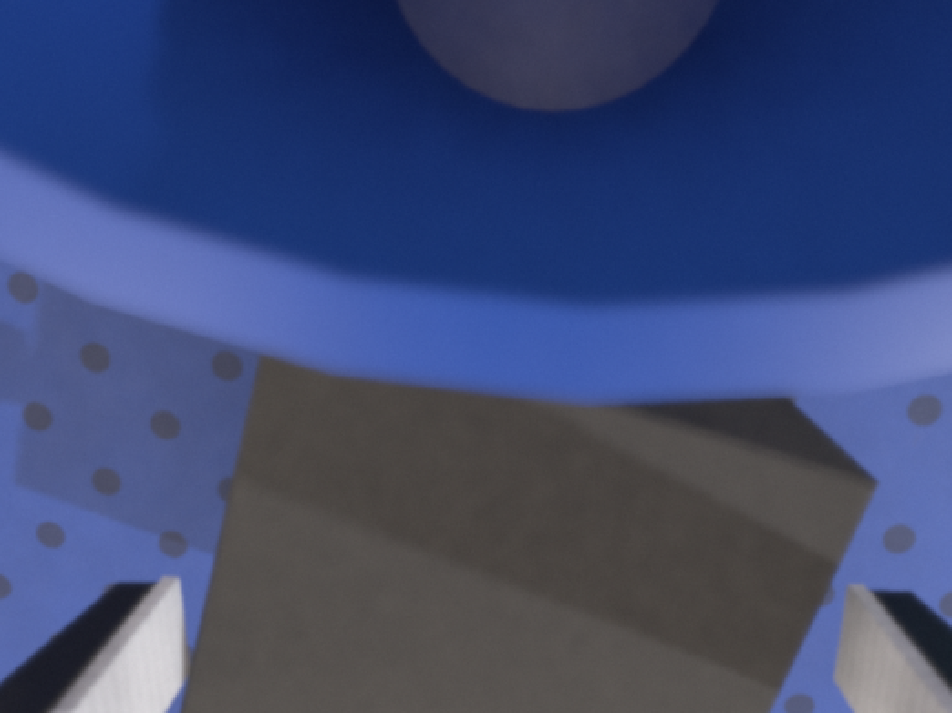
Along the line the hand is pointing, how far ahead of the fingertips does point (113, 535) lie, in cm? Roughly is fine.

5cm.

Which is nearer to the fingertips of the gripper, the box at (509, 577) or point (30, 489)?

The box.

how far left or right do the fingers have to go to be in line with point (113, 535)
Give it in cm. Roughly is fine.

Left by 8cm.

